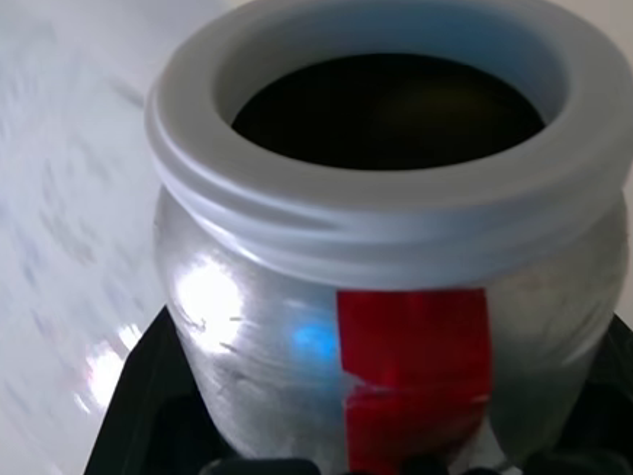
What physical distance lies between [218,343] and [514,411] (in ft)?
0.121

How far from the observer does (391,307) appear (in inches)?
2.42

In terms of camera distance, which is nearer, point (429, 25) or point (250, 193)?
point (250, 193)

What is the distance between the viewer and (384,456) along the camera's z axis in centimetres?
6.6

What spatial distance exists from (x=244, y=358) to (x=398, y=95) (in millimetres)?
45

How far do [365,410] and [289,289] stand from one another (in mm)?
16

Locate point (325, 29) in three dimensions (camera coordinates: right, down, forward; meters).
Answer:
(0.001, -0.030, 0.083)

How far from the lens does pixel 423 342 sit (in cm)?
6.1

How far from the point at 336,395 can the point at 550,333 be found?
1.05 inches

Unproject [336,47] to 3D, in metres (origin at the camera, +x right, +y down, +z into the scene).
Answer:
(0.003, -0.028, 0.084)

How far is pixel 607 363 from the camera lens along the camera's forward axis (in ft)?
0.268

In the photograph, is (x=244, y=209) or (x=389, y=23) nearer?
(x=244, y=209)

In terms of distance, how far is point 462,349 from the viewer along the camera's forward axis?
61mm

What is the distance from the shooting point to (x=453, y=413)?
0.206ft

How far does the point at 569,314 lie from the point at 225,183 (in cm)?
4.4

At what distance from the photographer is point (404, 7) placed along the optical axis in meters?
0.082

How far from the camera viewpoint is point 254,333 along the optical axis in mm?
66

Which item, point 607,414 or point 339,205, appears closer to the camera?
point 339,205

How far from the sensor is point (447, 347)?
0.061 metres

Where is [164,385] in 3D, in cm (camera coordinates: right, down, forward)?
(-2.1, 2.1, 8.2)
